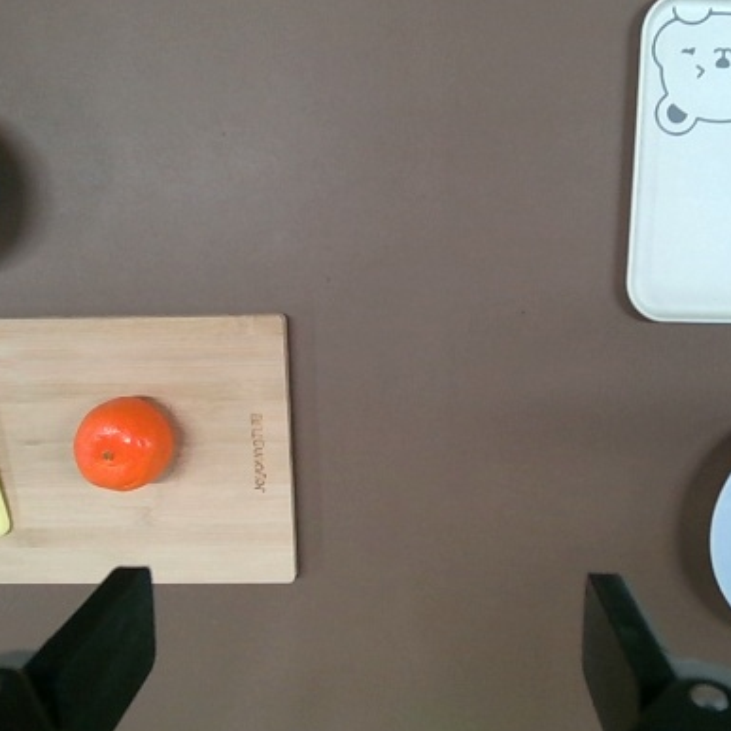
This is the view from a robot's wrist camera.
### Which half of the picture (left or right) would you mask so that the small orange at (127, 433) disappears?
left

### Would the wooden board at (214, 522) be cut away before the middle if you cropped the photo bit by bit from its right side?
no

